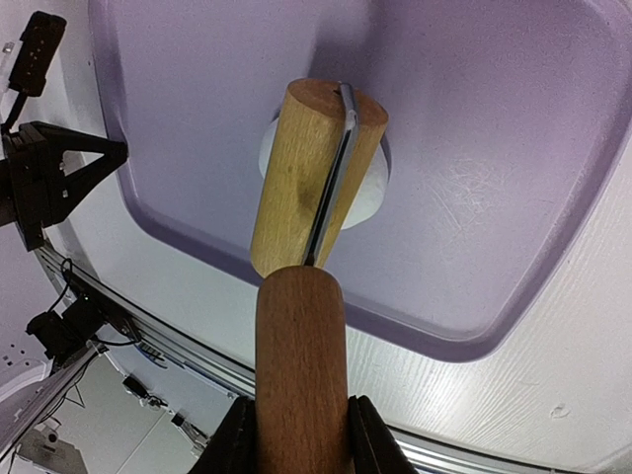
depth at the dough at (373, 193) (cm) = 15.8
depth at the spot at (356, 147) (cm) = 11.5
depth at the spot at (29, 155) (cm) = 14.8
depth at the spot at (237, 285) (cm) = 27.7
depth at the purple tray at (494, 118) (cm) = 12.2
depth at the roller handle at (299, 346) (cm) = 8.4
